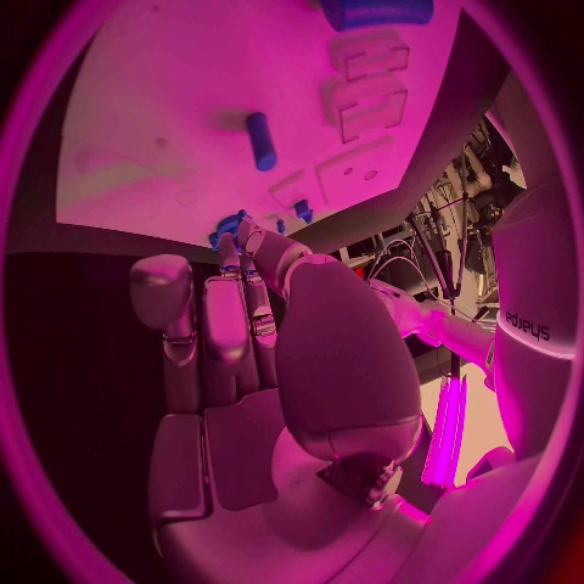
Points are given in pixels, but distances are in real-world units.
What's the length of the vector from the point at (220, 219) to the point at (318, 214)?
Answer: About 184mm.
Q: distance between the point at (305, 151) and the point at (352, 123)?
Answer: About 58mm.
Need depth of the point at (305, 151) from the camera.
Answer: About 155mm.
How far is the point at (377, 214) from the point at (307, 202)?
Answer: About 298mm.
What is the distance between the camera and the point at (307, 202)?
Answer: About 242mm.
